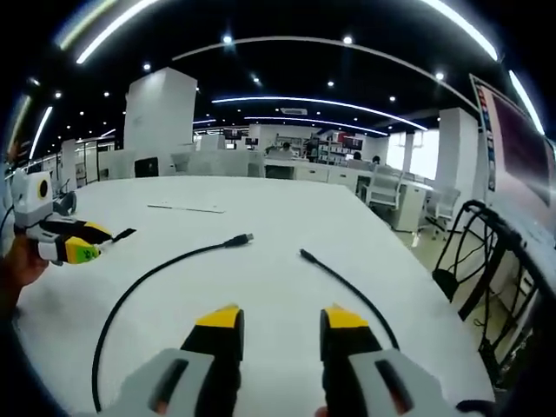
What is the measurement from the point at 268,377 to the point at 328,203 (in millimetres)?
561

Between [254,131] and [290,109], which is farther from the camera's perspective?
[254,131]

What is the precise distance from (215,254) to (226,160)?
3.357ft

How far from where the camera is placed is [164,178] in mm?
1010

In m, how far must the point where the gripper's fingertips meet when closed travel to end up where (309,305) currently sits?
0.084

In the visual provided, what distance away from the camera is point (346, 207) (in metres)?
0.588

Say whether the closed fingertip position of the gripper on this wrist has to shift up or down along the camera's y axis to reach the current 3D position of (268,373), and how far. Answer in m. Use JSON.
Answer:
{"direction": "down", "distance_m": 0.073}

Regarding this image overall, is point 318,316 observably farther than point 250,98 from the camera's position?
No

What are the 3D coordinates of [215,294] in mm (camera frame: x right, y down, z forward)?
(-78, 89, 201)

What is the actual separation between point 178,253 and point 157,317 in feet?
0.458

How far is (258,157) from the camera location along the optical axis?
133.3cm

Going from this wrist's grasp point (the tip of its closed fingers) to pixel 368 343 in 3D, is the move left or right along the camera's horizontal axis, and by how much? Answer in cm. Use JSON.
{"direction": "right", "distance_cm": 2.5}

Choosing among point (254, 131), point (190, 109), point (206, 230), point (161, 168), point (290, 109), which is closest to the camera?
point (206, 230)

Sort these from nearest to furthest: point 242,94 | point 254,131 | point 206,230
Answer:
point 206,230 → point 242,94 → point 254,131

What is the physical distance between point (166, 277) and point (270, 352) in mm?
174

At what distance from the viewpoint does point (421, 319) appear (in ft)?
0.505

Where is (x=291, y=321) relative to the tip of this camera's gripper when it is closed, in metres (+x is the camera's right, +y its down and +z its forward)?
(0.001, 0.052, 0.045)

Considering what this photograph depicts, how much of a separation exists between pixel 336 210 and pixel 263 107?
5.724 meters

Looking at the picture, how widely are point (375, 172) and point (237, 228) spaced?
2223 mm

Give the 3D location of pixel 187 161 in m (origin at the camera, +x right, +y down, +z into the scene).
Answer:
(-1.398, -0.904, 2.398)

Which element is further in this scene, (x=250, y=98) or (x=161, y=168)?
(x=250, y=98)

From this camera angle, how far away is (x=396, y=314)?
171mm

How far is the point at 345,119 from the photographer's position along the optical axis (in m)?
5.115

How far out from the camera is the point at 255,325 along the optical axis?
165 millimetres

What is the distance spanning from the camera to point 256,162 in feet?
4.316

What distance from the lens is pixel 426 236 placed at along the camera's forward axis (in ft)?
7.579

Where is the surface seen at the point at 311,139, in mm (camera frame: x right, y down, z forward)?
(974, -2522, 5189)
